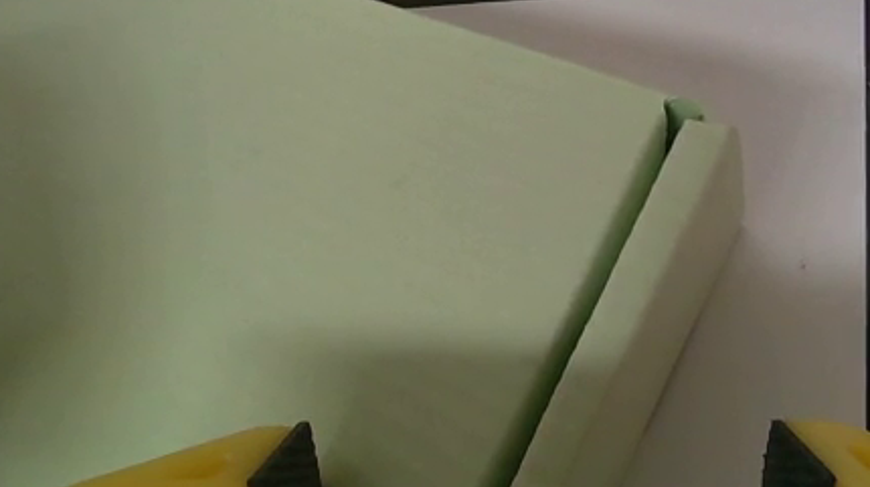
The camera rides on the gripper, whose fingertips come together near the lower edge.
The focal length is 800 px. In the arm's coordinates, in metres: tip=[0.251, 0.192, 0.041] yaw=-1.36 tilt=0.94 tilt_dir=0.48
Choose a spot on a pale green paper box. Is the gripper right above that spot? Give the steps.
Pale green paper box: pixel (223, 195)
Where the gripper would land: (539, 466)
Offset right in the picture ≈ -0.046 m
Offset up in the picture ≈ 0.039 m
Picture right, in the arm's axes = (cos(yaw), sin(yaw)) = (cos(-1.36), sin(-1.36)) = (0.209, -0.978)
Picture up, in the arm's axes = (-sin(yaw), cos(yaw)) = (0.978, 0.209)
Move = offset right · picture right + offset up · picture up = -0.046 · (0.209, -0.978) + 0.039 · (0.978, 0.209) = (0.029, 0.053) m
Target = tip + move = (0.251, 0.192) + (0.029, 0.053) = (0.280, 0.245) m
Length of the move = √(0.029² + 0.053²) = 0.060 m
Lined up (within 0.02 m)? 0.060 ≥ 0.02, so no
